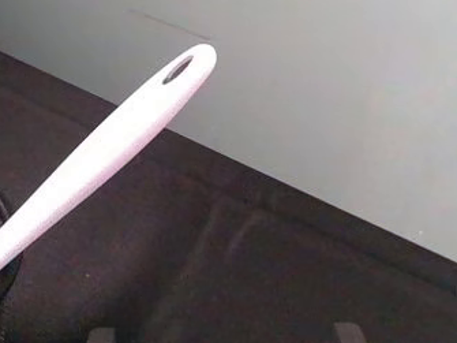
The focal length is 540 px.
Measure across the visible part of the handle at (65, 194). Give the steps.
Actual size ~ 1.2 cm
Endpoints: (49, 177), (75, 204)
Apparent size = sqrt((75 - 49)**2 + (204 - 177)**2) = 37 px
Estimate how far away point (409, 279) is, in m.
0.34
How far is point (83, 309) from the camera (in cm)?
29.1
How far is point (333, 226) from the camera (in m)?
0.37
